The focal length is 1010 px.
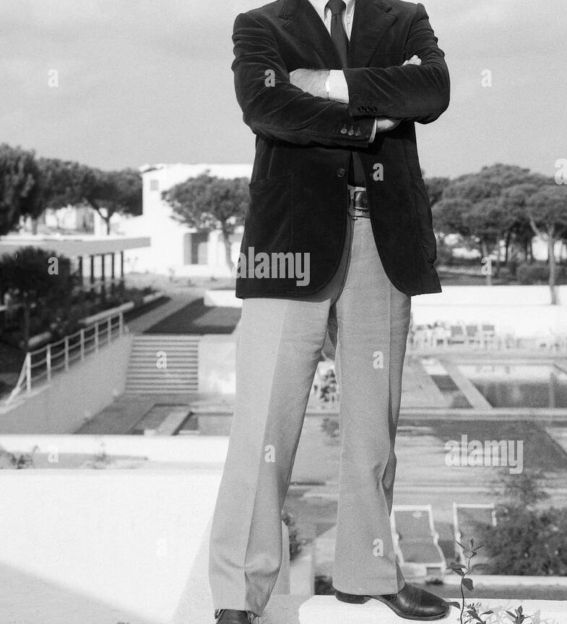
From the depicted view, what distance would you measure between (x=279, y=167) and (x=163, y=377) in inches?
789

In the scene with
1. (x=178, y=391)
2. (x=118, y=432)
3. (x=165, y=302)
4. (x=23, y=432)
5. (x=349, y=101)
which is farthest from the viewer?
(x=165, y=302)

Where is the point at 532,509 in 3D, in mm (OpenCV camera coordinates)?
(2061, 1633, 8366)

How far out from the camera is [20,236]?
988 inches

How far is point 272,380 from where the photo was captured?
1852 mm

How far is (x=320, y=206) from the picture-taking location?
6.19ft

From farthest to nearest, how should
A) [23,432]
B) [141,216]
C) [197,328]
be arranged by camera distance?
[141,216] > [197,328] > [23,432]

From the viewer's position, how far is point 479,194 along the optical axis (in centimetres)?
3557

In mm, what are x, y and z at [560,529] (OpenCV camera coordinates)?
(2041, 1602, 7447)

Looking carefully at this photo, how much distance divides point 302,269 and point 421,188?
1.05 feet

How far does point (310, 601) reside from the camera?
2027 mm

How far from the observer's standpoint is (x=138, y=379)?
2173 cm

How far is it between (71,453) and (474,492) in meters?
4.62

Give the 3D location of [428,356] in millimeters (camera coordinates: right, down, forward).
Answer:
(3369, 1029, 23400)

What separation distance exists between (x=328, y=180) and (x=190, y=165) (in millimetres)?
38968

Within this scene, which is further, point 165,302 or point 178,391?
point 165,302

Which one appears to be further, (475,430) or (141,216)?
(141,216)

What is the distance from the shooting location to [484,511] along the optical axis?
34.0 ft

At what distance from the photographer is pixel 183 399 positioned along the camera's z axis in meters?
20.1

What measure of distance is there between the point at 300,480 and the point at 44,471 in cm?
926

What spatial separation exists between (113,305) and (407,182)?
2561cm

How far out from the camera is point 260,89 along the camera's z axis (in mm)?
1844

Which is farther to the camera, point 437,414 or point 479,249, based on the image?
point 479,249
